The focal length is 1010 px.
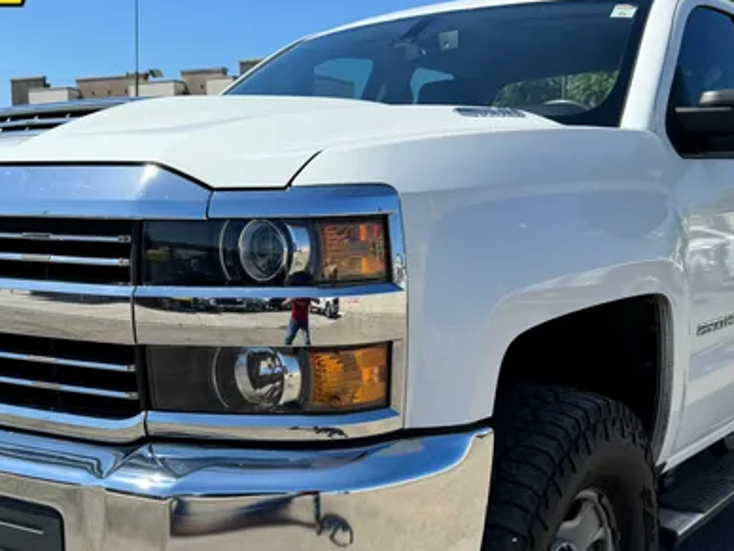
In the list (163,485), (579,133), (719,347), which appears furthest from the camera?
(719,347)

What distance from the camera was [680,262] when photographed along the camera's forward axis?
8.71 ft

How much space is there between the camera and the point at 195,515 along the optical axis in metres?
1.60

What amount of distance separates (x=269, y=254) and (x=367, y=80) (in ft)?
6.29

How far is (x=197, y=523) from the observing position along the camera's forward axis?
1.60 metres

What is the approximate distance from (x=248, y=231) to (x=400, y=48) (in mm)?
1935

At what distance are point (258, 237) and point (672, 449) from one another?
5.33 ft

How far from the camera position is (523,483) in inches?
77.2

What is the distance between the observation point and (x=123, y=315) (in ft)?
5.66

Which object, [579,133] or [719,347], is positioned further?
[719,347]

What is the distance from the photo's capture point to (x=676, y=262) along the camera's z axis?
104 inches

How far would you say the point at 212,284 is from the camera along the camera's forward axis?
1697 mm

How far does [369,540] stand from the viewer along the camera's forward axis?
1.62 metres

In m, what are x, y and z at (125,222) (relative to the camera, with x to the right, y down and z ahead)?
(-0.42, -0.09, 1.75)

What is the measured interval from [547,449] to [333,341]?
23.2 inches

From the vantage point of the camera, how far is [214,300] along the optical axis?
66.2 inches

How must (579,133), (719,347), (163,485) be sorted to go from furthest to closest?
(719,347)
(579,133)
(163,485)

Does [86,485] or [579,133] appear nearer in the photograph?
[86,485]

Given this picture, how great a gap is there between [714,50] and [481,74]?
86cm

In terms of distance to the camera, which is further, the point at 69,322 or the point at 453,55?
the point at 453,55

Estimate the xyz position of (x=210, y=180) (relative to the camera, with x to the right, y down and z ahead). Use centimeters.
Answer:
(-27, -16, 173)

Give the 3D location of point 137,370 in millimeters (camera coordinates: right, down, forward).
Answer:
(-401, 165, 1739)

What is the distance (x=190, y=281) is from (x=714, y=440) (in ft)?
7.04
